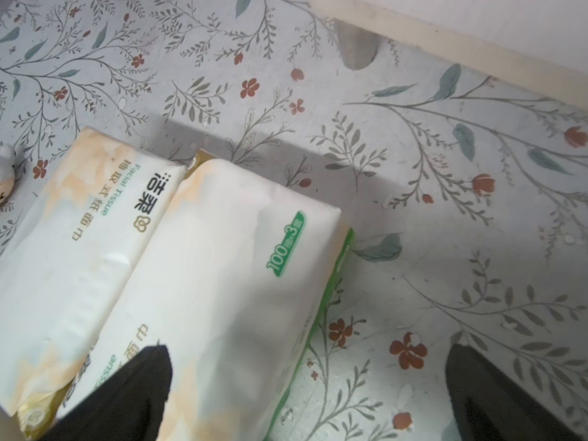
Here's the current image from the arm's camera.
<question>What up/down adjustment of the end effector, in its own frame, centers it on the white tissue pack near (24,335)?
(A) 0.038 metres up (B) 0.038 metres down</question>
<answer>(B)</answer>
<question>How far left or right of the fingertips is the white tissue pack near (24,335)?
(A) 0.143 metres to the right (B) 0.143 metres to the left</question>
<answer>(B)</answer>
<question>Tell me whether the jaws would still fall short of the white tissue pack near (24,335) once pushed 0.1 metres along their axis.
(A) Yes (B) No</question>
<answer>(B)</answer>
